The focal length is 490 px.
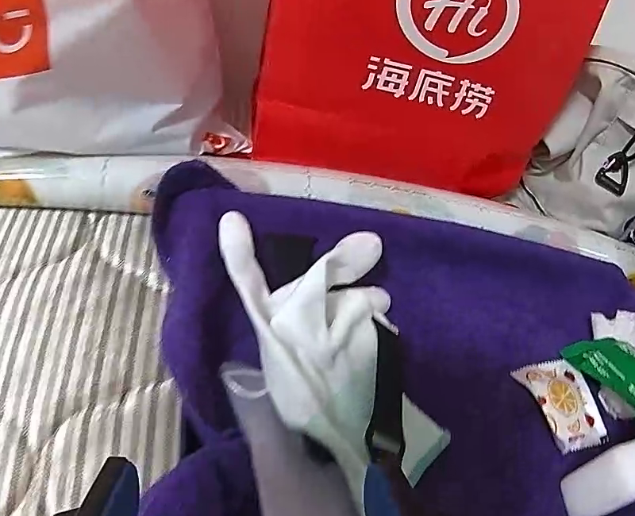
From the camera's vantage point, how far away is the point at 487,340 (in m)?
0.293

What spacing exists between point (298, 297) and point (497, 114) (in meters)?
0.228

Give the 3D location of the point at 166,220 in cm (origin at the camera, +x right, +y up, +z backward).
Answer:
(-8.2, 2.2, -25.8)

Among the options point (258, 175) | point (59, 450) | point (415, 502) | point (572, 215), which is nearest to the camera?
point (415, 502)

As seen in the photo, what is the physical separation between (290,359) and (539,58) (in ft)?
0.909

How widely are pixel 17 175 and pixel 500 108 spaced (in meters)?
0.333

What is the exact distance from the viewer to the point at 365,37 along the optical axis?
11.64 inches

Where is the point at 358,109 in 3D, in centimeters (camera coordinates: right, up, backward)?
(3.1, 10.5, -33.5)

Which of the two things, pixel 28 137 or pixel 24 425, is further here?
pixel 28 137

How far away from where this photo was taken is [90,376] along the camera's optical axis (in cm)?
21.6

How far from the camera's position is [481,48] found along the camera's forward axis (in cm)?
30.2

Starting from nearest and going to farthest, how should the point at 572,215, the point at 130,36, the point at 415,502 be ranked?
the point at 415,502
the point at 130,36
the point at 572,215

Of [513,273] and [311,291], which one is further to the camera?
[513,273]

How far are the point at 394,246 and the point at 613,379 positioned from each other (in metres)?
0.168

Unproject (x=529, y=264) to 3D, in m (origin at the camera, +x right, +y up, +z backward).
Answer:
(0.154, 0.000, -0.331)

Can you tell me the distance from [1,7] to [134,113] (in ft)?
0.351

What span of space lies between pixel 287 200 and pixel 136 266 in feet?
0.315

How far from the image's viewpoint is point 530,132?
1.170 feet

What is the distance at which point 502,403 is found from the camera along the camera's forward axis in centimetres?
26.4

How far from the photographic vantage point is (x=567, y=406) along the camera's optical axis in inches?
10.65

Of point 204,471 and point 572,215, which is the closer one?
point 204,471

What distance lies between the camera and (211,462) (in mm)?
169

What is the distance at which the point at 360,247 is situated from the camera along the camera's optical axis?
0.835 ft
